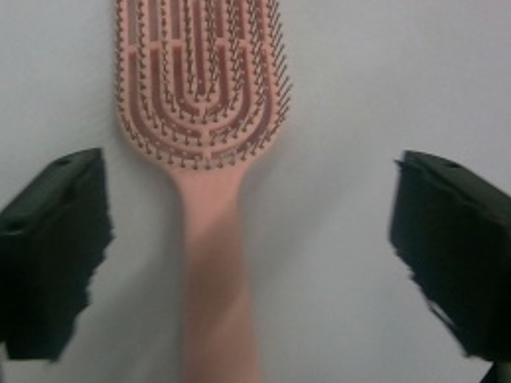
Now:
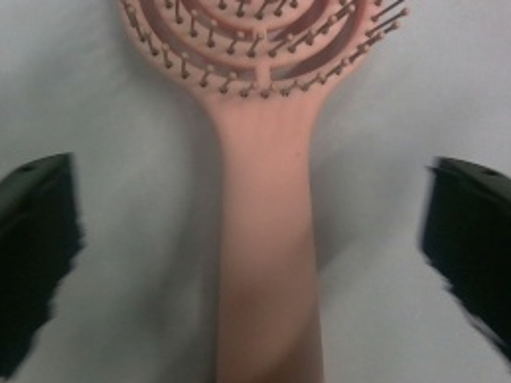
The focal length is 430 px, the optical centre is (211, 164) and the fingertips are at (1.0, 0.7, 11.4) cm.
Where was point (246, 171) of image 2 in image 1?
[198, 215]
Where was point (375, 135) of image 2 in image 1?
[288, 196]
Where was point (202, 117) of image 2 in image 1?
[170, 185]
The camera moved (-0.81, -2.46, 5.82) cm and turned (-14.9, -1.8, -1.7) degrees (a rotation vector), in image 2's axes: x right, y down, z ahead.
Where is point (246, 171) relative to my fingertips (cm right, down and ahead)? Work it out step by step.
In image 1: (198, 215)
Lens distortion: small
Corrected for the turn = (198, 215) rotated by (14.9, 1.8, 1.7) degrees = (212, 102)
Shift in y = 102 − 171 = -69 px
Pixels from centre = 102 − 164 = -62 px
Depth = (focal length × move down − pixels from centre × move ahead) / shift = (430 × (-2.46) − (-62) × 5.82) / (-69) = (-1057.8 − (-360.84)) / (-69) = -696.96 / (-69) = 10.1 cm
Right of the camera = (x − centre x) × depth / focal length = (246 − 211) × 10.1 / 430 = 0.8 cm
Down from the camera = (y − centre y) × depth / focal length = (171 − 164) × 10.1 / 430 = 0.2 cm
From the fingertips = (right, down, depth) − fingertips = (0.8, 0.2, 10.1) − (1.0, 0.7, 11.4) = (-0.2, -0.5, -1.3) cm
Between the fingers? yes
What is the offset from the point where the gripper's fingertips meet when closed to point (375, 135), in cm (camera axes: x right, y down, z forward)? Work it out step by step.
In image 1: (288, 196)
Lens distortion: small
Corrected for the turn = (288, 196) rotated by (14.9, 1.8, 1.7) degrees = (304, 86)
Shift in x = 304 − 375 = -71 px
Pixels from centre = 304 − 211 = 93 px
Depth = (focal length × move right − pixels from centre × move ahead) / shift = (430 × (-0.81) − 93 × 5.82) / (-71) = (-348.3 − 541.26) / (-71) = -889.56 / (-71) = 12.5 cm
Right of the camera = (x − centre x) × depth / focal length = (375 − 211) × 12.5 / 430 = 4.8 cm
Down from the camera = (y − centre y) × depth / focal length = (135 − 164) × 12.5 / 430 = -0.8 cm
From the fingertips = (right, down, depth) − fingertips = (4.8, -0.8, 12.5) − (1.0, 0.7, 11.4) = (3.8, -1.5, 1.1) cm
Between the fingers? no
